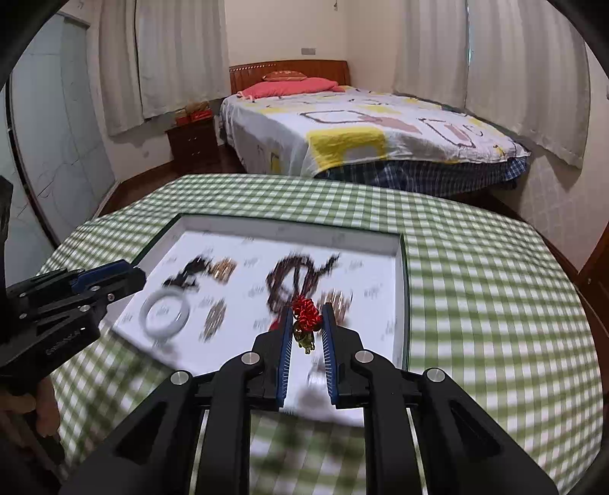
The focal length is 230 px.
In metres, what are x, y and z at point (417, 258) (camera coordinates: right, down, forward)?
(0.144, 0.005, 0.283)

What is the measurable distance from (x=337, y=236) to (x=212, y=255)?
169 mm

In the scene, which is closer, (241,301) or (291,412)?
(291,412)

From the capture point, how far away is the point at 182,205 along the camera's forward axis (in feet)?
1.500

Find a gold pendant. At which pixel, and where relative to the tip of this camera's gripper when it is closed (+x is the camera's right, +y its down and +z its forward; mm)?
(305, 318), offset (-2, -4, -13)

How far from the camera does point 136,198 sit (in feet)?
5.441

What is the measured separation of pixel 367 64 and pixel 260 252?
2.634 m

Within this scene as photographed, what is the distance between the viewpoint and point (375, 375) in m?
0.068

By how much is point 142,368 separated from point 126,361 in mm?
28

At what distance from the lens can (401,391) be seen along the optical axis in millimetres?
60

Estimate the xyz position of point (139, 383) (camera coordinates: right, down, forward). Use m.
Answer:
(-0.173, 0.133, 0.166)

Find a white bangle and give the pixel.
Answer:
[165,312]

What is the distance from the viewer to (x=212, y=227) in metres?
0.335

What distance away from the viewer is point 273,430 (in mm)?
147

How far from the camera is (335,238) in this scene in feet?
0.953

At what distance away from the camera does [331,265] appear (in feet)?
0.907

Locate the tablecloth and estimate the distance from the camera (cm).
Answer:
(475, 288), 23.5 cm

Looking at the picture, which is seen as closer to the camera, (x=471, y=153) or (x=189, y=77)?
(x=471, y=153)

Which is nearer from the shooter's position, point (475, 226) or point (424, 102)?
point (475, 226)
